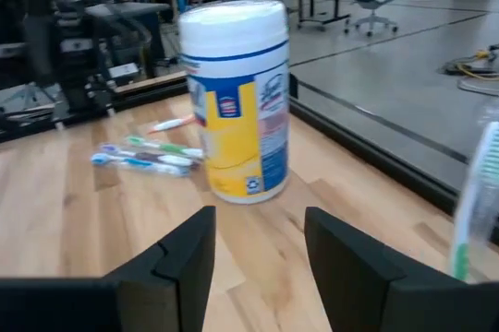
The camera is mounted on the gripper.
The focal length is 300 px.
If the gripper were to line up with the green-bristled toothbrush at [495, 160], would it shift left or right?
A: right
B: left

A

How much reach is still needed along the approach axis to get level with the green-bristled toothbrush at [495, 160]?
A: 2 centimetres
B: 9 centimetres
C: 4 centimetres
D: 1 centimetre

C

